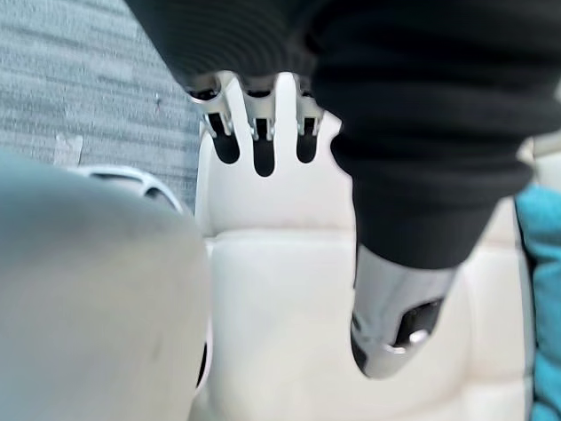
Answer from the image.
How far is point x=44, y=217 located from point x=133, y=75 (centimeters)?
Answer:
Estimated: 60.0 cm.
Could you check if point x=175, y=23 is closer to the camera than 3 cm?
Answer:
no
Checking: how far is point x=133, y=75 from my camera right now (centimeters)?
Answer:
I'd say 61.7 cm.
